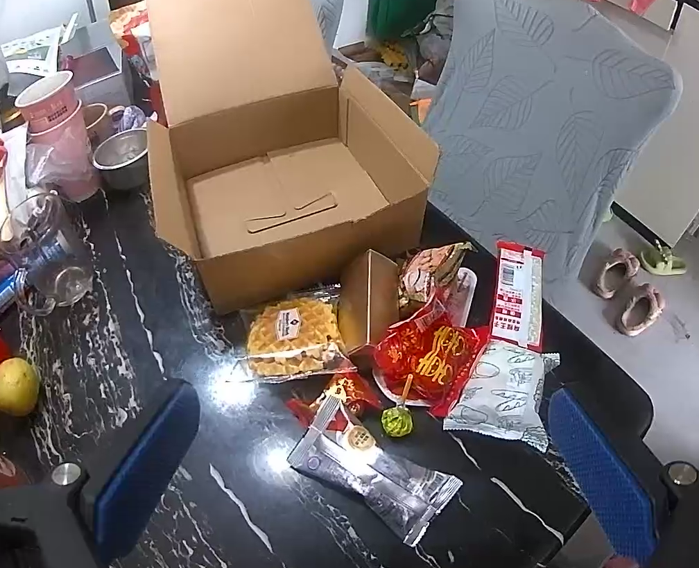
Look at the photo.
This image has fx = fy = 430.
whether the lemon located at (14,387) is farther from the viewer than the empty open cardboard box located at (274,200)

No.

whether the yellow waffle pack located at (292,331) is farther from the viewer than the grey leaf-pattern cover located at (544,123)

No.

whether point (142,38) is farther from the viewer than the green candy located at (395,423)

Yes.

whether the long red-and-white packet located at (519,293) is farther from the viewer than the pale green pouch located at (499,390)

Yes.

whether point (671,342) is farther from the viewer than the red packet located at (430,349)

Yes.

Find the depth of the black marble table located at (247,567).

Around 0.279 m.

